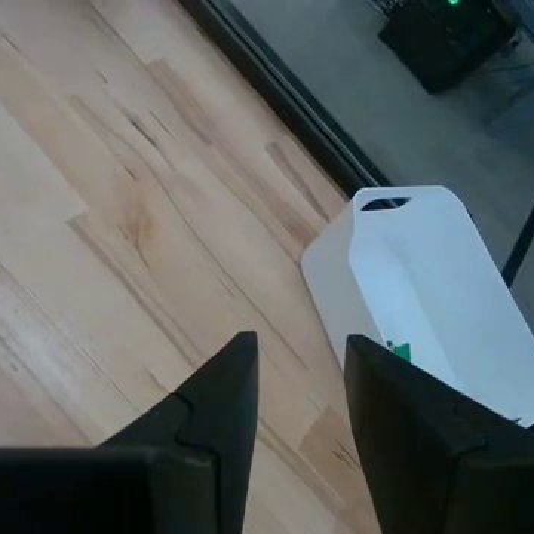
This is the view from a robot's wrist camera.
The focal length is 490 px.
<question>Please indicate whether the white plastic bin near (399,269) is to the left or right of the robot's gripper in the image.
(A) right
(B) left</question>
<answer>(A)</answer>
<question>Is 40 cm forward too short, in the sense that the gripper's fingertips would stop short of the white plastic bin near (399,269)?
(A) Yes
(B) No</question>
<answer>(B)</answer>
